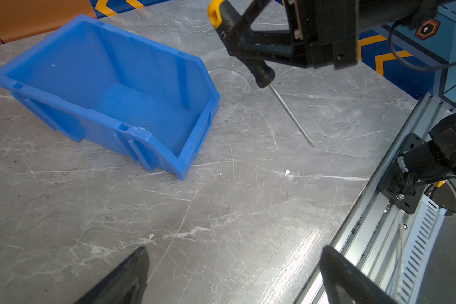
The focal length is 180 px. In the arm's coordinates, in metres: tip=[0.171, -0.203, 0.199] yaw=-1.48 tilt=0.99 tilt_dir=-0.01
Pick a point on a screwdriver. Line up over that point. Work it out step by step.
Screwdriver: pixel (223, 14)
Where the gripper would land: (216, 261)
Offset right in the image ≈ -0.013 m, ignoring height (the point only appears right of the landing spot because of the viewpoint)
Offset up in the image ≈ 0.186 m
Image right, in the arm's axes = (cos(yaw), sin(yaw)) = (cos(-1.48), sin(-1.48)) = (0.091, -0.996)
Image up, in the arm's axes = (-sin(yaw), cos(yaw)) = (0.996, 0.091)
Move = offset right * image right + offset up * image up = -0.013 * (0.091, -0.996) + 0.186 * (0.996, 0.091) = (0.184, 0.030) m
New position = tip + move = (0.171, -0.203) + (0.184, 0.030) = (0.355, -0.173) m
Distance to move = sqrt(0.184^2 + 0.030^2) = 0.186 m
Lined up before moving (within 0.02 m)? 0.186 >= 0.02, so no
